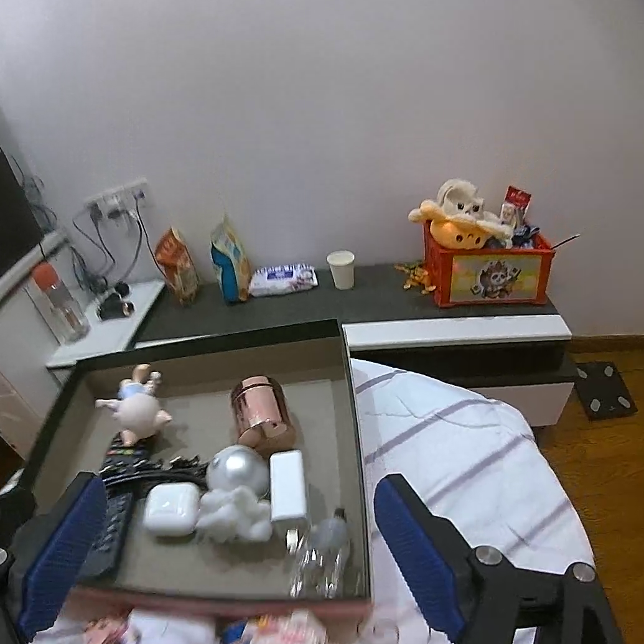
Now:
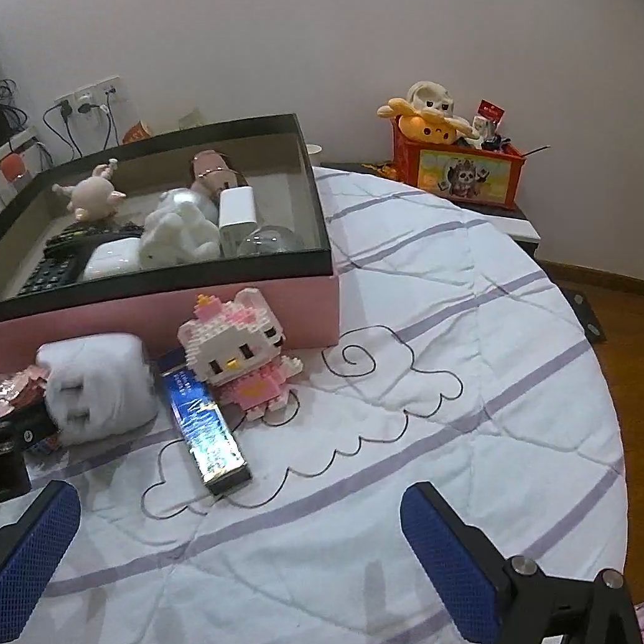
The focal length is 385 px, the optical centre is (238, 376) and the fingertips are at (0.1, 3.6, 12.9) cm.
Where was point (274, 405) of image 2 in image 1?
out of view
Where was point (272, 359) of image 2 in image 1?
out of view
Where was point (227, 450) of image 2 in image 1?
out of view
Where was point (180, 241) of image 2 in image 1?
[237, 527]
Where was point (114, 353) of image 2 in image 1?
[193, 635]
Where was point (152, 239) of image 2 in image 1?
[209, 523]
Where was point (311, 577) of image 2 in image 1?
out of view
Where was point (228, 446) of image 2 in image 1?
out of view
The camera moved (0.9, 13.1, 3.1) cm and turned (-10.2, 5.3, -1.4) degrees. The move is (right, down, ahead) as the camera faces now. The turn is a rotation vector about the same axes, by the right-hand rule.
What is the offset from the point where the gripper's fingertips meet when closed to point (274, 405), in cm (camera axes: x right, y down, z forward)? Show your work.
Same point in image 1: out of view, so can't triangulate
Depth by eye ≈ 17.1 cm
Right of the camera = (x - centre x) * depth / focal length = (274 - 238) * 17.1 / 385 = 1.6 cm
Down from the camera = (y - centre y) * depth / focal length = (405 - 376) * 17.1 / 385 = 1.3 cm
Offset = (right, down, depth) - fingertips = (1.6, 1.3, 17.1) - (0.1, 3.6, 12.9) = (1.5, -2.3, 4.2) cm
Between the fingers? no
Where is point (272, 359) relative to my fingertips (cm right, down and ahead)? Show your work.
Same point in image 1: out of view, so can't triangulate
Depth by eye ≈ 16.9 cm
Right of the camera = (x - centre x) * depth / focal length = (272 - 238) * 16.9 / 385 = 1.5 cm
Down from the camera = (y - centre y) * depth / focal length = (359 - 376) * 16.9 / 385 = -0.7 cm
Offset = (right, down, depth) - fingertips = (1.5, -0.7, 16.9) - (0.1, 3.6, 12.9) = (1.4, -4.3, 4.0) cm
Between the fingers? no
